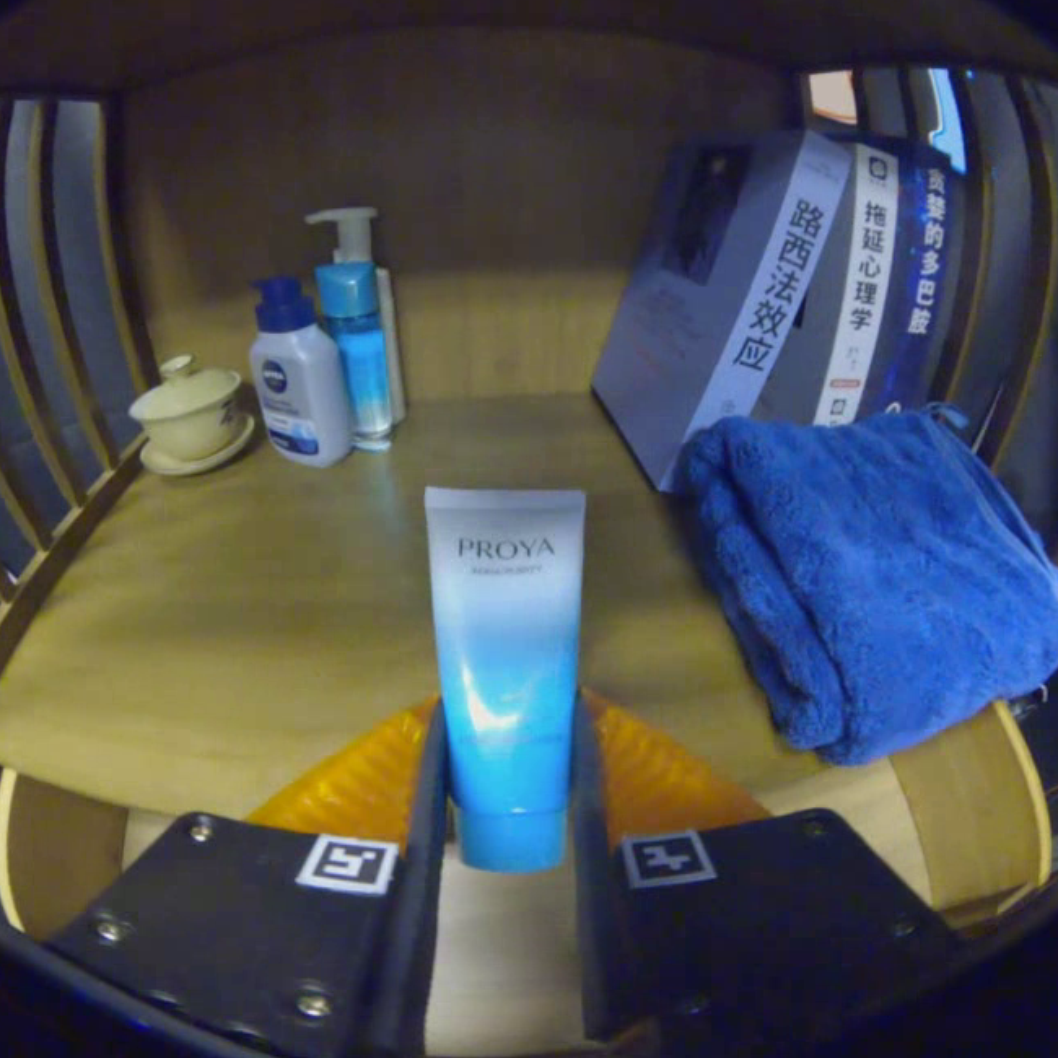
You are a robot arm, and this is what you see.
Q1. What's the distance from my viewpoint to the wooden countertop at pixel [227, 629]?
A. 21.8 centimeters
B. 8.1 centimeters
C. 13.3 centimeters
D. 35.8 centimeters
A1. A. 21.8 centimeters

Q2. I'd like to know the width of the upright tube at pixel [505, 661].
A. 0.9 centimeters
B. 1.7 centimeters
C. 3.4 centimeters
A2. C. 3.4 centimeters

Q3. how far is it the upright tube at pixel [505, 661] to the lidded cup at pixel [189, 414]
A. 53.9 centimeters
B. 29.5 centimeters
A3. B. 29.5 centimeters

